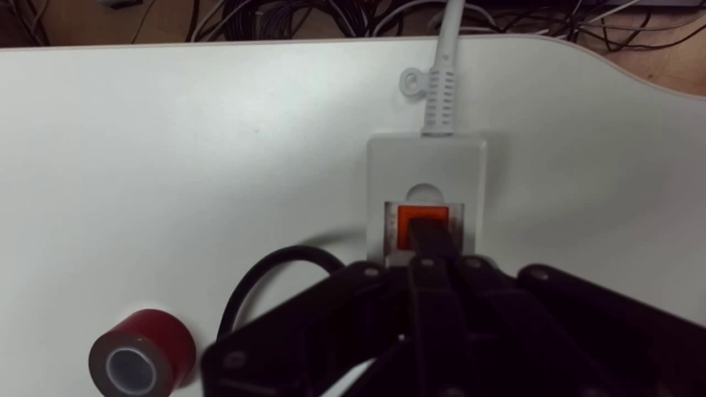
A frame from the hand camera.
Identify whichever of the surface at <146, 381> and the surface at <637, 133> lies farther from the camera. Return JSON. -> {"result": "surface at <146, 381>"}
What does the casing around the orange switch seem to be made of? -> It seems to be made of white plastic.
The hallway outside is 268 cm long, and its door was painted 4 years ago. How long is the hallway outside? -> 268 cm
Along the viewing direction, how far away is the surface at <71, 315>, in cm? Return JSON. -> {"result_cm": 26}
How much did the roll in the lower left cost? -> I can't tell its price from the photo.
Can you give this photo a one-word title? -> Switch
